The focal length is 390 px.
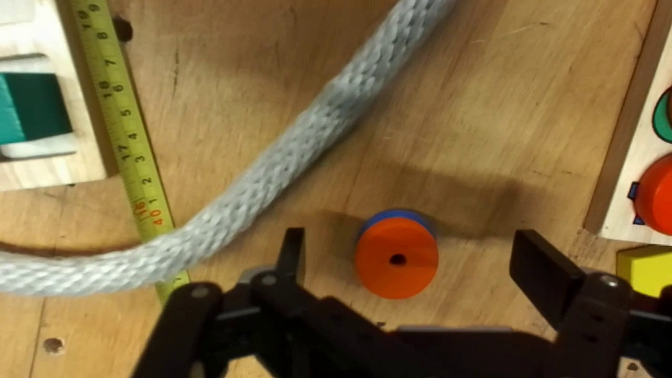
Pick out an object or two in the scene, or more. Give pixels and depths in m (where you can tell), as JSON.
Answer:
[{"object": "yellow block", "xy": [646, 270], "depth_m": 0.185}, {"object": "blue disc", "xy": [397, 213], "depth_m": 0.179}, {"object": "orange circle", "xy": [397, 279], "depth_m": 0.176}, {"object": "grey rope", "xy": [294, 157]}, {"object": "green circle", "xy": [661, 123]}]

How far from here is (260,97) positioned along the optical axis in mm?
166

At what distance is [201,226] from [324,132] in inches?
2.53

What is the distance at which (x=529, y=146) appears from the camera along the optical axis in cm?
17.7

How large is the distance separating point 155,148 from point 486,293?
0.576 feet

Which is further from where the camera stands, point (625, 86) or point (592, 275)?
point (625, 86)

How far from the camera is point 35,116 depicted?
13.9cm

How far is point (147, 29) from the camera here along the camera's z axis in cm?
15.7

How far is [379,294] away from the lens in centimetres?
17.9

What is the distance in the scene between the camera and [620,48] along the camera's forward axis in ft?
0.544

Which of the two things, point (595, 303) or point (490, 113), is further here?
point (490, 113)

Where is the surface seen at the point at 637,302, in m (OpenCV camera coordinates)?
(0.088, 0.033, 0.113)

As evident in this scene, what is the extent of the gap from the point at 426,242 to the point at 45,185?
0.163 metres

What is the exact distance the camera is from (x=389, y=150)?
0.175 metres

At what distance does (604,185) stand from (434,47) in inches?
4.01

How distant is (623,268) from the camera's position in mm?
191

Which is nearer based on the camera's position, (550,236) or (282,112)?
(282,112)

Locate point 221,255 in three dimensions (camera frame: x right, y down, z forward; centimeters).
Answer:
(-5.7, 3.2, 18.7)
